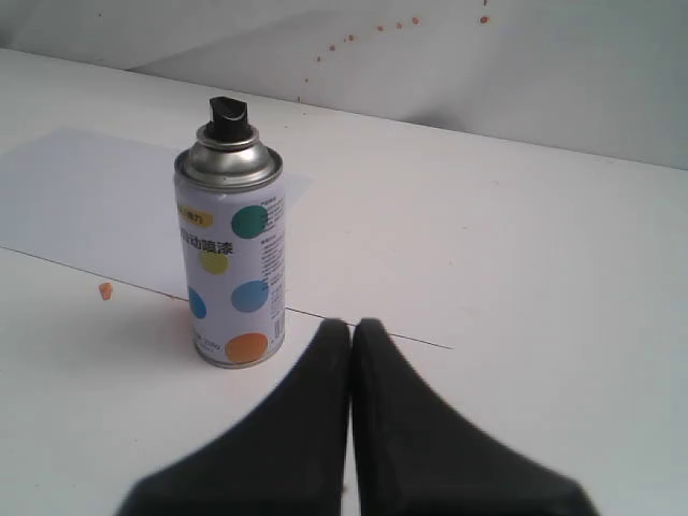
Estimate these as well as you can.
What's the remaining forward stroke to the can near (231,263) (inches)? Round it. 7 inches
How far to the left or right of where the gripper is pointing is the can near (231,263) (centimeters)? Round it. left by 6 centimeters
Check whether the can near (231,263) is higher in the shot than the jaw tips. yes
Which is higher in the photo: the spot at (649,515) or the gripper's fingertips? the gripper's fingertips
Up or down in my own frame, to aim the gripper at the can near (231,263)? down
